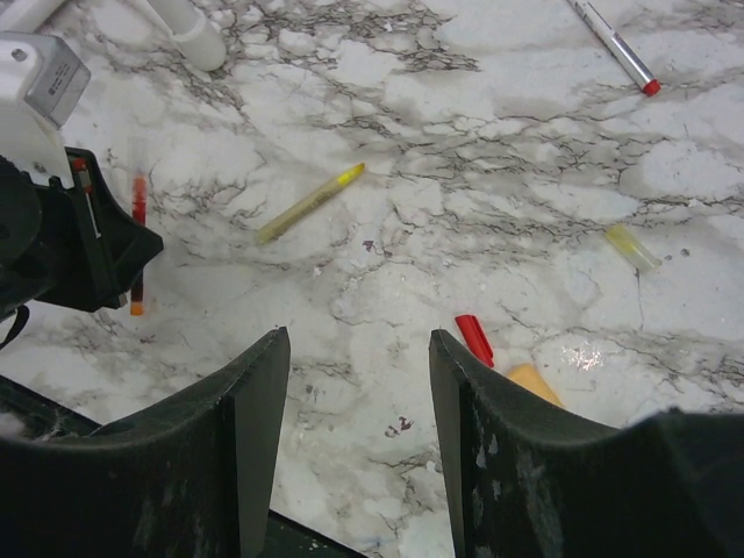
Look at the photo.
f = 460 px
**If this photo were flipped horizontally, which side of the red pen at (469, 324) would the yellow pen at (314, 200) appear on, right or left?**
right

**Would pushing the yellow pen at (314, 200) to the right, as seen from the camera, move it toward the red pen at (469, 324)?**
yes

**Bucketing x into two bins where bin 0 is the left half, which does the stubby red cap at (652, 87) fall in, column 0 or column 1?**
column 1

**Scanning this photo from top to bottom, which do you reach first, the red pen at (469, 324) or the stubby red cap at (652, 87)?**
the stubby red cap

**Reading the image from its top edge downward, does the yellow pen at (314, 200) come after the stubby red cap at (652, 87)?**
yes

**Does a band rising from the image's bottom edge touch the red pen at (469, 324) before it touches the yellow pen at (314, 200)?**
yes

